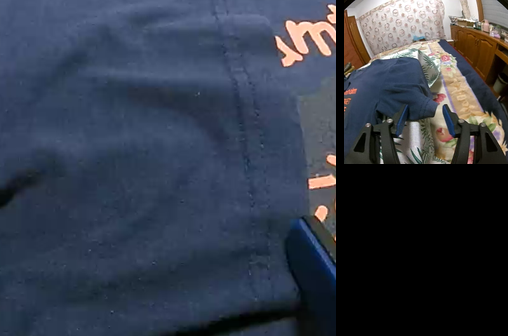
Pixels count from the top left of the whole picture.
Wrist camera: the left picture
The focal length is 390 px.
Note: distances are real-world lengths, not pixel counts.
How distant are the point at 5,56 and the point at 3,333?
0.339 feet

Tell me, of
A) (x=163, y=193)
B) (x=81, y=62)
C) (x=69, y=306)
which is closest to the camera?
(x=69, y=306)

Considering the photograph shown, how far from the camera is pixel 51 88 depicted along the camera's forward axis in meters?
0.138

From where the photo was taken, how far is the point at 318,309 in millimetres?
96

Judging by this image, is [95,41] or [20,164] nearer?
[20,164]

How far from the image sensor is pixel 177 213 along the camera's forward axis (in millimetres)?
123

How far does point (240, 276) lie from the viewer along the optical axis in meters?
0.116

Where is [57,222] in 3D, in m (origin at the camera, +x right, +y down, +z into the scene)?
(-0.033, 0.017, 0.116)

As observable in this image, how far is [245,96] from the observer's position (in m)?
0.143

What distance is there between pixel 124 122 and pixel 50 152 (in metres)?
0.028

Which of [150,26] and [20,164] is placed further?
[150,26]

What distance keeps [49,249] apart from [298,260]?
73mm

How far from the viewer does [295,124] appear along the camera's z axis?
14.0cm

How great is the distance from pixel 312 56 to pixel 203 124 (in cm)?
7.1

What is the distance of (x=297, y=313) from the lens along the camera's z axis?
11.3 cm

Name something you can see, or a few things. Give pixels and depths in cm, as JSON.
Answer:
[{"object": "navy T-shirt", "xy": [133, 86], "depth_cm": 14.3}]

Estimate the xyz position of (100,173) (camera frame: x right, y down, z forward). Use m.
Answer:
(-0.022, 0.002, 0.125)

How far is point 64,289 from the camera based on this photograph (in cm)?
10.7
